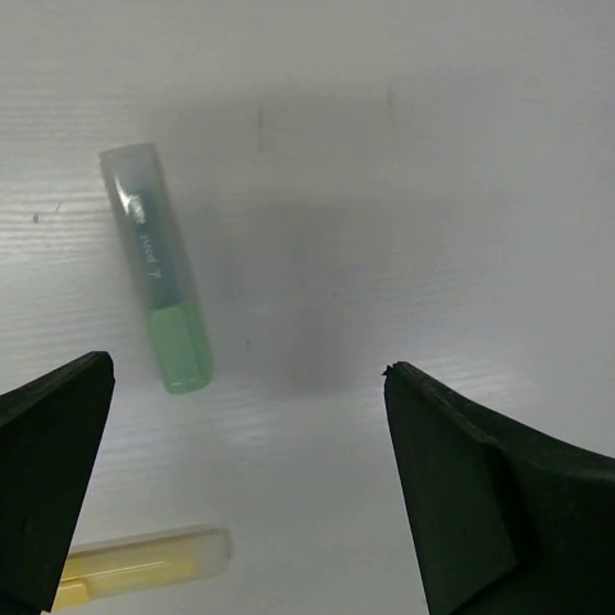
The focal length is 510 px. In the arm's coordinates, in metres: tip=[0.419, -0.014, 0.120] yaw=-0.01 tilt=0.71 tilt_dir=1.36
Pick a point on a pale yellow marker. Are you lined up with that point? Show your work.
Pale yellow marker: at (154, 563)
Spot straight below the gripper: (220, 308)
Offset right in the image ~ -0.037 m
Offset up in the image ~ -0.140 m
Image right, in the arm's axes = (cos(yaw), sin(yaw)) = (cos(-0.01), sin(-0.01)) = (1.000, -0.010)
Image up, in the arm's axes = (-sin(yaw), cos(yaw)) = (0.010, 1.000)
Move = offset right * image right + offset up * image up = -0.037 * (1.000, -0.010) + (-0.140) * (0.010, 1.000) = (-0.038, -0.140) m
Goal = tip + move = (0.419, -0.014) + (-0.038, -0.140) = (0.381, -0.154) m
Length of the move = sqrt((-0.038)**2 + (-0.140)**2) = 0.145 m
Lined up (within 0.02 m)? 0.145 >= 0.02, so no
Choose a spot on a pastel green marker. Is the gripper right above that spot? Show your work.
Pastel green marker: at (145, 217)
Spot straight below the gripper: (220, 308)
Offset right in the image ~ -0.033 m
Offset up in the image ~ 0.044 m
Image right, in the arm's axes = (cos(yaw), sin(yaw)) = (cos(-0.01), sin(-0.01)) = (1.000, -0.010)
Image up, in the arm's axes = (-sin(yaw), cos(yaw)) = (0.010, 1.000)
Move = offset right * image right + offset up * image up = -0.033 * (1.000, -0.010) + 0.044 * (0.010, 1.000) = (-0.033, 0.044) m
Goal = tip + move = (0.419, -0.014) + (-0.033, 0.044) = (0.386, 0.030) m
Length of the move = sqrt((-0.033)**2 + 0.044**2) = 0.055 m
Lined up (within 0.02 m)? 0.055 >= 0.02, so no
